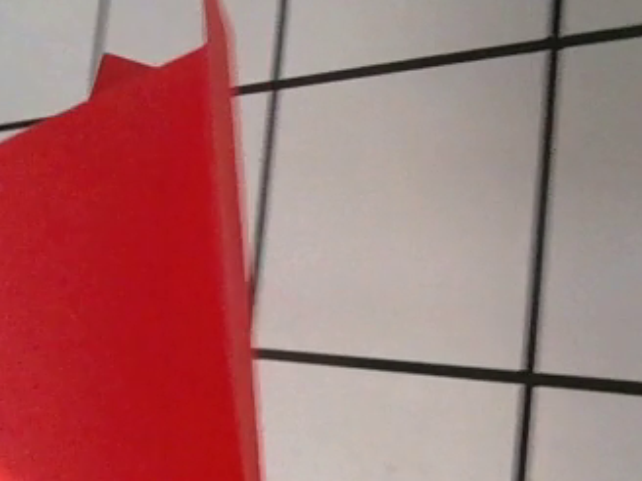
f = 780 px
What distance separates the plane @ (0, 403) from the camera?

9.9 cm

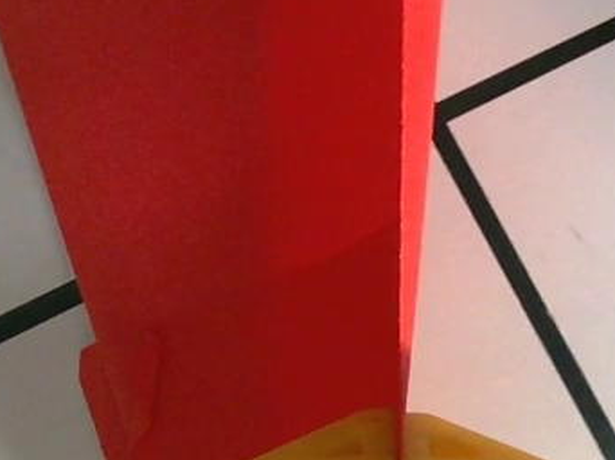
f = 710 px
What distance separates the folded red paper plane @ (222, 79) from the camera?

12.1 cm

